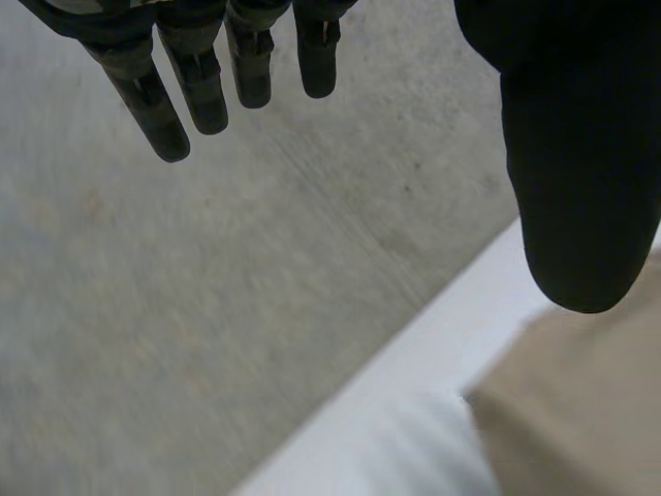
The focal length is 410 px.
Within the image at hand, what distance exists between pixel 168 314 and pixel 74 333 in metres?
0.116

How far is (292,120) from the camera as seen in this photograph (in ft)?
1.900

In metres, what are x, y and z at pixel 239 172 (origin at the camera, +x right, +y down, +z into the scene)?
(-0.128, -0.110, 0.561)

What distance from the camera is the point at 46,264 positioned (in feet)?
1.669

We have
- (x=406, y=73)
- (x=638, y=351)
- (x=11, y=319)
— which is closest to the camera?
(x=638, y=351)

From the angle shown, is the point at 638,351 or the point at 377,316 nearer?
the point at 638,351

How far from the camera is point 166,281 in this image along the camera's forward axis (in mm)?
535

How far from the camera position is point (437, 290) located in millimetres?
610

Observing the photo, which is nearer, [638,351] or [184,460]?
[638,351]

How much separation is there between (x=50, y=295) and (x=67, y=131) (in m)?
0.211

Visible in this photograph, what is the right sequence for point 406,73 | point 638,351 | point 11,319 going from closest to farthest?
point 638,351 < point 11,319 < point 406,73

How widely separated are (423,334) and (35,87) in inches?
23.29

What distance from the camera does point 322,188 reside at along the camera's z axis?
0.584 m

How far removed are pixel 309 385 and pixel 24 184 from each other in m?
0.453

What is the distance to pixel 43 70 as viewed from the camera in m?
0.516

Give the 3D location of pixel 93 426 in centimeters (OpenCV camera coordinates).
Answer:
(-30.3, 22.3, 51.1)

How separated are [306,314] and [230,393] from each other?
0.146m

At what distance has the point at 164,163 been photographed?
21.32 inches

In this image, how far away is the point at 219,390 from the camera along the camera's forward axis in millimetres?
543

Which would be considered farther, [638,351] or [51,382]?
[51,382]

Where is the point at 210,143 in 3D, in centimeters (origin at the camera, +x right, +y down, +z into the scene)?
(-16.6, -14.9, 55.5)

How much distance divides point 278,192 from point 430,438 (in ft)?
1.210

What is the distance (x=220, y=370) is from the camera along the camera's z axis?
0.544 m
